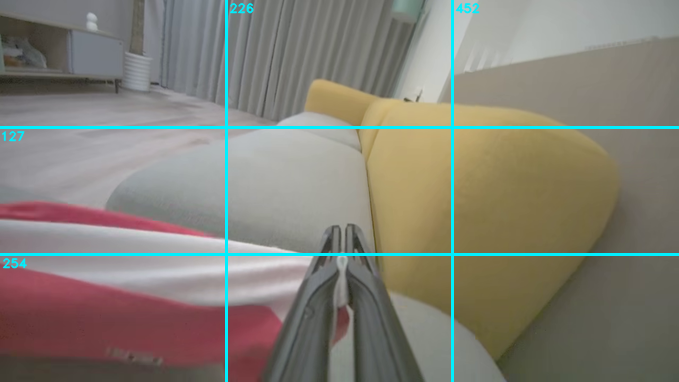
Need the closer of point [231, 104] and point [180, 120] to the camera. Point [180, 120] is closer to the camera.
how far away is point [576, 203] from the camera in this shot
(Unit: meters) Estimated at 0.4m.
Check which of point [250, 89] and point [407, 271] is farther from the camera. Point [250, 89] sits farther back.
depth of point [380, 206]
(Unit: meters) The depth is 0.8m.
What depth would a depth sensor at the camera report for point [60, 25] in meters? Looks like 1.7m.
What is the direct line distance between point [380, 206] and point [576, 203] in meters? Roughly 0.5m.
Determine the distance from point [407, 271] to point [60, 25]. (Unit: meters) Straight line: 2.8m.
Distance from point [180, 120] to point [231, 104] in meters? Straight line: 1.3m.
